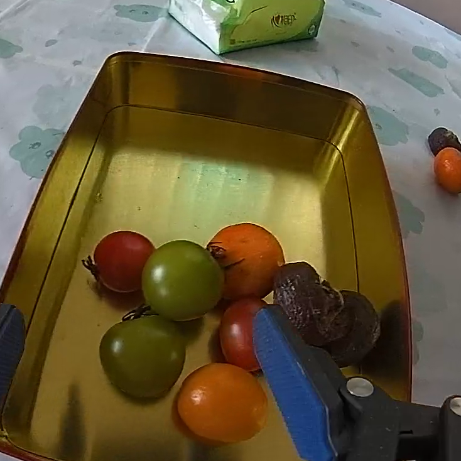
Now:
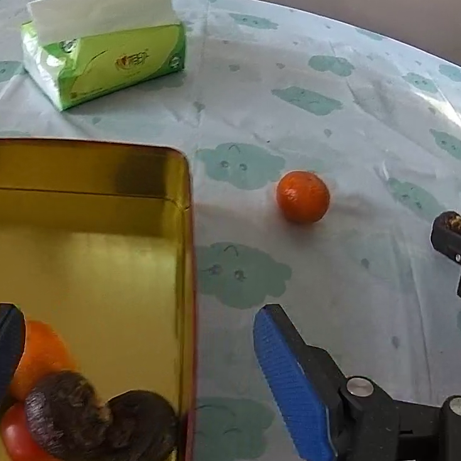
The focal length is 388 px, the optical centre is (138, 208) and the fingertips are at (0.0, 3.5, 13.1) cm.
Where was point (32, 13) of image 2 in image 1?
out of view
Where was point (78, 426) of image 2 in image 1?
[325, 310]
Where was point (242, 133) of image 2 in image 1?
[373, 99]
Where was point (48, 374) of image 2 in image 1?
[282, 266]
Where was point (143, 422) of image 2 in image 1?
[356, 316]
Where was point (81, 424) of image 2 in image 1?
[324, 309]
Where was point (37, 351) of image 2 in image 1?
[264, 248]
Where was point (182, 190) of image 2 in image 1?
[348, 135]
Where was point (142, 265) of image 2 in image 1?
[299, 198]
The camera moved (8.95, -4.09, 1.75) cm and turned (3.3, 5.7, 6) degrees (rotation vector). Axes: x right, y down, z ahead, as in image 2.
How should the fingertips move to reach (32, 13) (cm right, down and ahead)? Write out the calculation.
Same point in image 1: out of view, so can't triangulate
Depth ~ 27.4 cm
Right of the camera ~ -8.5 cm
Down from the camera ~ -15.6 cm
From the fingertips = (right, down, depth) - fingertips = (-8.5, -15.6, 27.4) - (0.0, 3.5, 13.1) = (-8.5, -19.1, 14.3) cm
If I closed now, would that point be between the fingertips? no
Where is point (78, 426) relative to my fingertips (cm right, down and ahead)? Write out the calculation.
Same point in image 1: (325, 310)
Lens distortion: too large to triangulate
Depth ~ 13.2 cm
Right of the camera ~ -2.3 cm
Down from the camera ~ 8.4 cm
From the fingertips = (right, down, depth) - fingertips = (-2.3, 8.4, 13.2) - (0.0, 3.5, 13.1) = (-2.3, 4.9, 0.1) cm
If I closed now, would that point be between the fingertips? no
